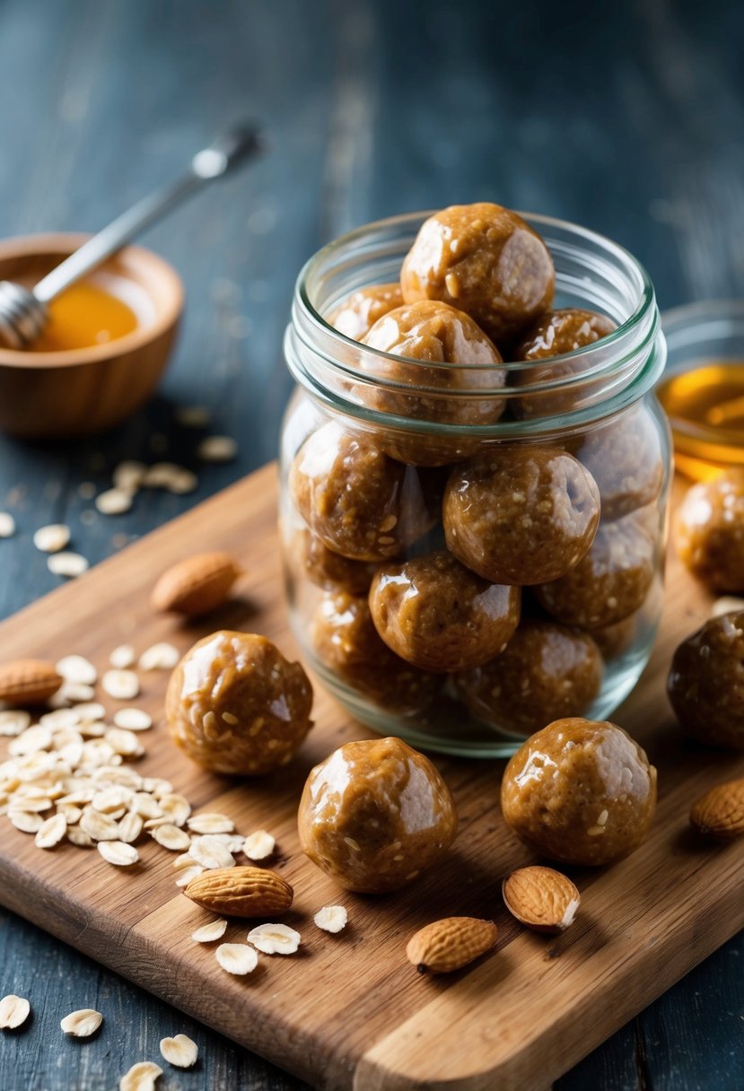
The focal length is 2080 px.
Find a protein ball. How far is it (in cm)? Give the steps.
Pixel: (375, 815)
Edge pixels: (300, 834), (450, 797)
Size in the image = √((450 - 300)² + (834 - 797)²) = 154 px
True size ≈ 3.4 cm
Distance from the camera = focal length × true size / size in the image = 2080 × 3.4 / 154 = 45.9 cm
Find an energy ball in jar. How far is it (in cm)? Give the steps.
Pixel: (434, 380)
Edge pixels: (428, 301), (439, 464)
Size in the image = √((439 - 428)² + (464 - 301)²) = 163 px
True size ≈ 3.6 cm
Distance from the camera = focal length × true size / size in the image = 2080 × 3.6 / 163 = 45.9 cm
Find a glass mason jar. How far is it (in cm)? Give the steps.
Pixel: (436, 496)
Edge pixels: (428, 213), (471, 754)
Size in the image = √((471 - 428)² + (754 - 213)²) = 543 px
True size ≈ 12.4 cm
Distance from the camera = focal length × true size / size in the image = 2080 × 12.4 / 543 = 47.5 cm
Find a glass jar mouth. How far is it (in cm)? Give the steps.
Pixel: (558, 372)
Edge pixels: (293, 323), (657, 329)
Size in the image = √((657 - 293)² + (329 - 323)²) = 364 px
True size ≈ 8.5 cm
Distance from the camera = focal length × true size / size in the image = 2080 × 8.5 / 364 = 48.6 cm
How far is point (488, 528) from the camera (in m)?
0.446
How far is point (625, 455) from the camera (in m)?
0.481
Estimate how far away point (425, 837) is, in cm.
45.2
